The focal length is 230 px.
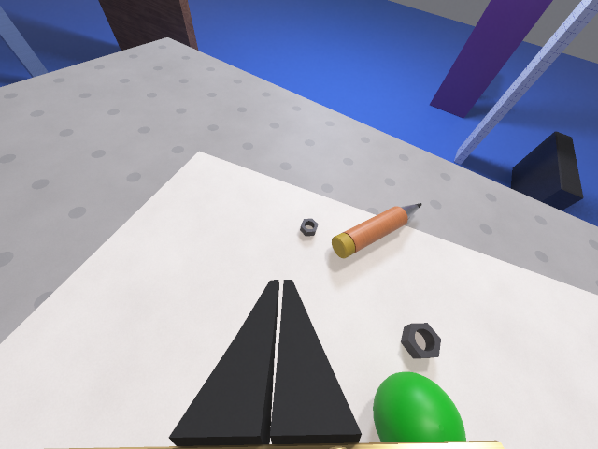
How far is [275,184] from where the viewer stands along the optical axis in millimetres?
214

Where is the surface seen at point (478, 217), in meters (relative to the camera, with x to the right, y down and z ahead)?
(0.173, -0.007, 0.220)

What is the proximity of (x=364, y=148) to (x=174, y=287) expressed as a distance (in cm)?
23.1

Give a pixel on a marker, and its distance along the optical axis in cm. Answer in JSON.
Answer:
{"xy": [372, 230], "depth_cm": 17.5}

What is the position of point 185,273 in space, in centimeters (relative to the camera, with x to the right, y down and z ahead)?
(-7.9, 3.4, 15.9)

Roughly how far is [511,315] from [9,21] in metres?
2.072

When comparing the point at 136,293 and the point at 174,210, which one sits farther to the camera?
the point at 174,210

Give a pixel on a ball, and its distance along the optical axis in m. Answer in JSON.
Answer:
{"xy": [415, 411], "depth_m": 0.099}

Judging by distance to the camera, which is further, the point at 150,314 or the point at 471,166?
the point at 471,166

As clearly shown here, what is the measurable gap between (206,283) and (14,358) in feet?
0.332

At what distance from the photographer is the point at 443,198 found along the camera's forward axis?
0.229 metres

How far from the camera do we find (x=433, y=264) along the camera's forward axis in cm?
18.5

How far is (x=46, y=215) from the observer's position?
172 mm

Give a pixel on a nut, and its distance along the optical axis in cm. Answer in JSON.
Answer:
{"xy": [310, 224], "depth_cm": 19.0}

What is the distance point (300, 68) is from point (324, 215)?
1.972 metres

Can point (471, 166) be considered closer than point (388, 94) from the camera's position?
Yes

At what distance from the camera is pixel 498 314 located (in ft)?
0.549

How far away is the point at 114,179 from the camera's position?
0.649ft

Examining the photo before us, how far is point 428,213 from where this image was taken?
215mm

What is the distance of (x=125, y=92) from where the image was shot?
0.270m
